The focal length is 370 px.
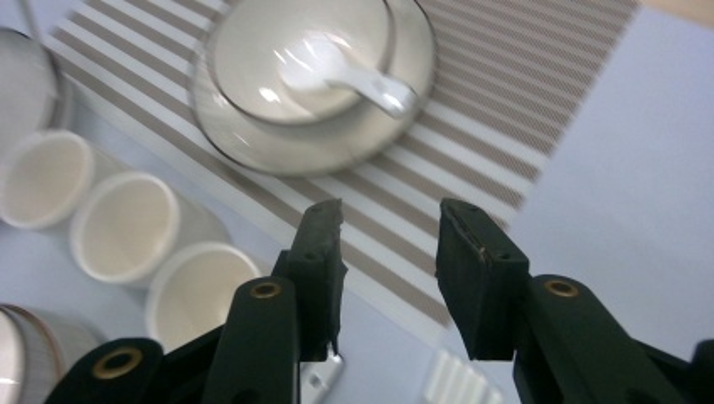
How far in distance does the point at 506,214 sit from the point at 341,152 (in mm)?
118

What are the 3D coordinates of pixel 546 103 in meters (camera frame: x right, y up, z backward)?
(0.139, 0.073, -0.264)

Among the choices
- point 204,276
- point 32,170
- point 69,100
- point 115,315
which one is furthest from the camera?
point 69,100

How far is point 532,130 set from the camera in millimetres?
259

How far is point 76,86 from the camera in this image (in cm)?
33.0

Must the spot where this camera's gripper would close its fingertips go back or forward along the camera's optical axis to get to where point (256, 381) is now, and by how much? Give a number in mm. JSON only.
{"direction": "back", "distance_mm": 63}

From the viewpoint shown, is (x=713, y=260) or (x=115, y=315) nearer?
(x=713, y=260)

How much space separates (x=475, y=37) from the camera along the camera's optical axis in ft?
0.951

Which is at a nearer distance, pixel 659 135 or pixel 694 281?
pixel 694 281

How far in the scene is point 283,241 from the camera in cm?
25.8

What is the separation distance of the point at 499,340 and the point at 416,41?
24.4 cm

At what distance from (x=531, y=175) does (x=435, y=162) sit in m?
0.065

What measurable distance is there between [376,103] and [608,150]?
0.174 metres

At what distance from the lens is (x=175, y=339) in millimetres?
186

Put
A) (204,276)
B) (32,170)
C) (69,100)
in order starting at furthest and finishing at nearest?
(69,100) > (32,170) > (204,276)

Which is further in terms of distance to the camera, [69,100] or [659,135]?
[69,100]

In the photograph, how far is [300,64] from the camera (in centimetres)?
26.2

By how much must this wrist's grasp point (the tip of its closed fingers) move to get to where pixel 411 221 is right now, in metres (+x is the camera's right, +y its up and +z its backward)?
(0.029, -0.004, -0.138)

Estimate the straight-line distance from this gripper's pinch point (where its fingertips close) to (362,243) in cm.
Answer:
13.9

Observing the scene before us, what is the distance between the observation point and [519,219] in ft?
0.792

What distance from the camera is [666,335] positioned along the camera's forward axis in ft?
0.687

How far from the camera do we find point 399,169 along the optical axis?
26.3 centimetres

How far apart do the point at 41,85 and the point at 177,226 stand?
0.236m

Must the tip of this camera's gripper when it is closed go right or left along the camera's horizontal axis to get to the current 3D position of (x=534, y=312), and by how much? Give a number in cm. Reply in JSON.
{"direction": "right", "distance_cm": 2.3}

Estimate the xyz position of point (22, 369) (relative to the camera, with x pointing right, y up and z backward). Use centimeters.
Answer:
(-15.3, -7.6, -16.7)

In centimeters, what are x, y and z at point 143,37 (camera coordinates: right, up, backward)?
(-19.8, 15.5, -33.9)

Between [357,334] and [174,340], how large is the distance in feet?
0.347
